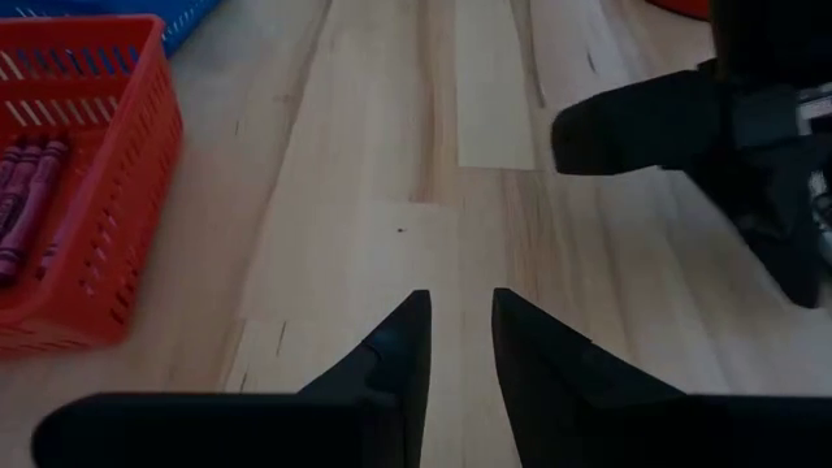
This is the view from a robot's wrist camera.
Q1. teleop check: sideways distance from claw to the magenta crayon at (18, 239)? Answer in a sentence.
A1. The side-to-side move that centers the gripper on the magenta crayon at (18, 239) is 18.4 cm left.

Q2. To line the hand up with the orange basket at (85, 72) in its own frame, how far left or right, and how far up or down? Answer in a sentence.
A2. To center the orange basket at (85, 72) on the tool axis, the gripper moves 17.5 cm left and 5.9 cm up.

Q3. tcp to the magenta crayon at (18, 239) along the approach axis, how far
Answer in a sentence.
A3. To be level with the magenta crayon at (18, 239), the gripper must still advance 7.2 cm.

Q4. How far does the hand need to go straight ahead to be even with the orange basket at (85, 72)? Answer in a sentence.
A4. The approach depth from the fingertips to the orange basket at (85, 72) is about 12.2 cm.

